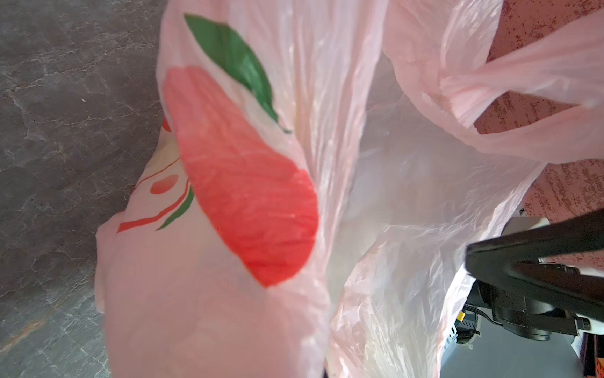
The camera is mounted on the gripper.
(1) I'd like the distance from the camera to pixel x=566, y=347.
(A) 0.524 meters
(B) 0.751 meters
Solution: (A)
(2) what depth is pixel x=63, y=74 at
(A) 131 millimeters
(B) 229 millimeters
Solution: (B)
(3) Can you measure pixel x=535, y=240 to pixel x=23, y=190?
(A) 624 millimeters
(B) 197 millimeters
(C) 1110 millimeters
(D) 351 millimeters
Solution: (D)
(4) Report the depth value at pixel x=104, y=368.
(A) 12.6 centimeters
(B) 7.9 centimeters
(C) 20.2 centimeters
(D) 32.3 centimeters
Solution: (C)
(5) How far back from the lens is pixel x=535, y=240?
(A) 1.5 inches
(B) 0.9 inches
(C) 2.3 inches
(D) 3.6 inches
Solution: (D)
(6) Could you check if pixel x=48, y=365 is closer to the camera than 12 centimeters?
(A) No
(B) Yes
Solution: (A)
